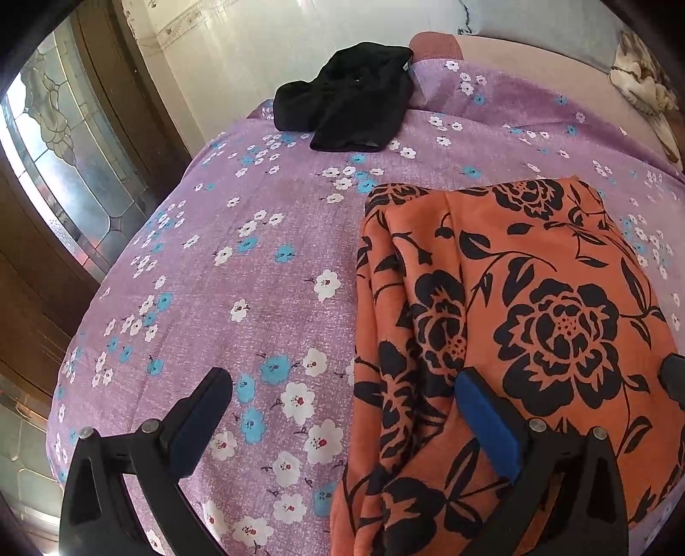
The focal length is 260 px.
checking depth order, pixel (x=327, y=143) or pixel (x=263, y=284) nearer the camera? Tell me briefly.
The closer one is pixel (x=263, y=284).
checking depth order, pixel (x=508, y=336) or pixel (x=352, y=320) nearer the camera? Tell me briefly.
The closer one is pixel (x=508, y=336).
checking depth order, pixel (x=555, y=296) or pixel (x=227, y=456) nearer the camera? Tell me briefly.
The closer one is pixel (x=555, y=296).
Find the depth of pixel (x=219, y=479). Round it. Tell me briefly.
Approximately 12 cm.
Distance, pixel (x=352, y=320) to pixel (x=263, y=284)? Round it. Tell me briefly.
About 9 cm apart.
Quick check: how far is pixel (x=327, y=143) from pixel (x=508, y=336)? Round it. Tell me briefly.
They're about 37 cm apart.
